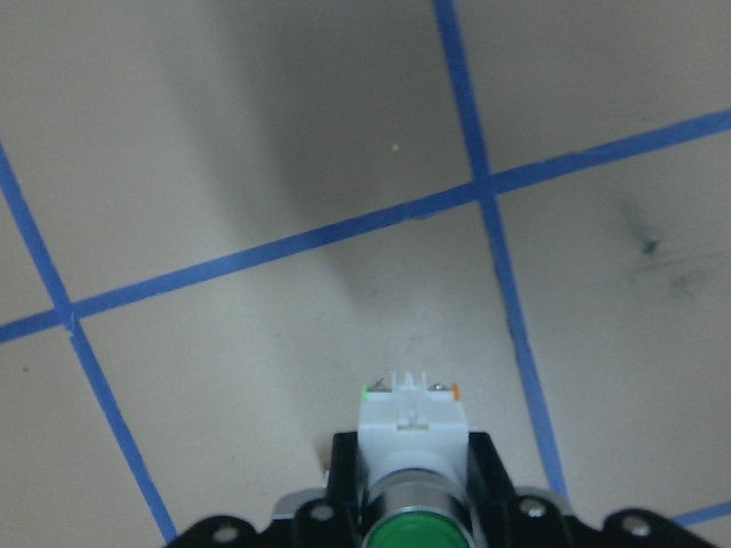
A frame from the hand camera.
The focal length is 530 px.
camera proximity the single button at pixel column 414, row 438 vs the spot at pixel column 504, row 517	spot at pixel column 504, row 517
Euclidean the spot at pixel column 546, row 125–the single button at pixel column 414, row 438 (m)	0.191
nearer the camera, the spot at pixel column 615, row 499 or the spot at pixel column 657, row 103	spot at pixel column 657, row 103
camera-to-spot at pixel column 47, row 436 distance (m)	0.314
